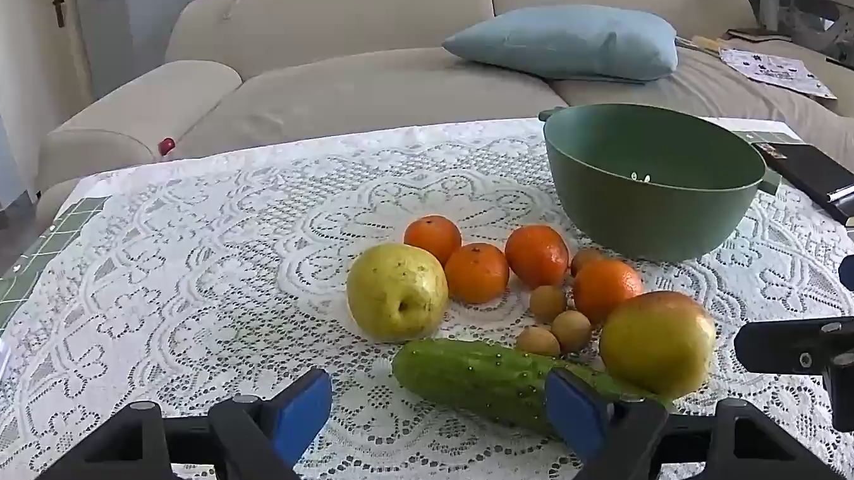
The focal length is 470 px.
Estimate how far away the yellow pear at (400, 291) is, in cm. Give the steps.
Real size ~ 6.1 cm
Edge pixels: (347, 300), (447, 284)
Size in the image = sqrt((447 - 347)**2 + (300 - 284)**2) = 101 px
Distance = focal length * real size / size in the image = 470 * 6.1 / 101 = 28.4 cm
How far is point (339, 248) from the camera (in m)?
0.397
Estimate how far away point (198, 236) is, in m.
0.439
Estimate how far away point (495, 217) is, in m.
0.422
